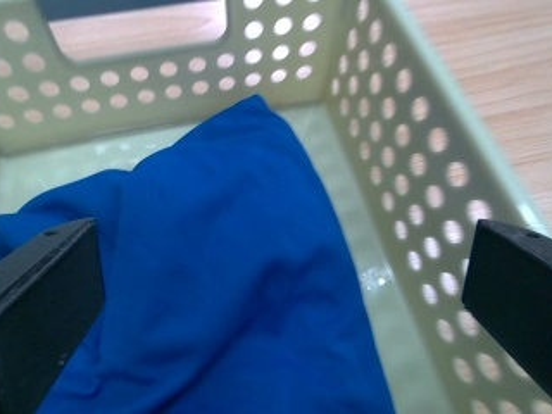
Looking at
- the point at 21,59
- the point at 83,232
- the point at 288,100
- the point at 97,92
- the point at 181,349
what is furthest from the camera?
the point at 288,100

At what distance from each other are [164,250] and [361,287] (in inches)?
3.69

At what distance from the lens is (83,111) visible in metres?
0.19

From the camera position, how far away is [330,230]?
0.17m

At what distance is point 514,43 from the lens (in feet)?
0.89

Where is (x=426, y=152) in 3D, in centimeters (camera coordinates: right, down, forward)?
(5.7, -2.1, 14.6)

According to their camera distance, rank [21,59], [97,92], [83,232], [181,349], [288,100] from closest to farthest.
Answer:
[83,232] < [181,349] < [21,59] < [97,92] < [288,100]

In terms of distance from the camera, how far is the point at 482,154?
12.2cm

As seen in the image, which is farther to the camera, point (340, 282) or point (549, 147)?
point (549, 147)

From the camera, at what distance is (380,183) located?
18.2 cm

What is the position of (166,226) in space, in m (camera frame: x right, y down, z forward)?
(-0.044, 0.008, 0.146)

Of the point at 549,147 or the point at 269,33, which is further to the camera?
the point at 549,147

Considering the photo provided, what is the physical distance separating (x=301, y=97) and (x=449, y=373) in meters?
0.16

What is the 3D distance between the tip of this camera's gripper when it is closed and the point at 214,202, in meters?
0.05

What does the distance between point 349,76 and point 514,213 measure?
11.6 centimetres

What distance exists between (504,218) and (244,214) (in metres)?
0.09

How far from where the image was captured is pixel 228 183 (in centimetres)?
15.9

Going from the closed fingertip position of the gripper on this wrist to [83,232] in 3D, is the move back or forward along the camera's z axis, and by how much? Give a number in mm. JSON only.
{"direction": "back", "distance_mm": 37}

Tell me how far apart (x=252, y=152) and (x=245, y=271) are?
0.191 ft

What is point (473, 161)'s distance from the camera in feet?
0.41

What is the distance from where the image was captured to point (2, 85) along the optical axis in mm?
167

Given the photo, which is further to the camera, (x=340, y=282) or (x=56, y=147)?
(x=56, y=147)

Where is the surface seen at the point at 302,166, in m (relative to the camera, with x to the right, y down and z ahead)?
(0.012, -0.019, 0.177)

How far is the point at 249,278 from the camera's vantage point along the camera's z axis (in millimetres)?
146

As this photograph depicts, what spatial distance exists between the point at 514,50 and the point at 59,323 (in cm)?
31.5

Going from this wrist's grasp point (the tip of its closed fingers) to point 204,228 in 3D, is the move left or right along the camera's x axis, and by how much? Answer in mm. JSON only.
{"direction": "left", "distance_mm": 31}

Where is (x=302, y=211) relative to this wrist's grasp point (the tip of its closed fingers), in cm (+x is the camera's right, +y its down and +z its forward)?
(0.9, -0.5, 5.1)
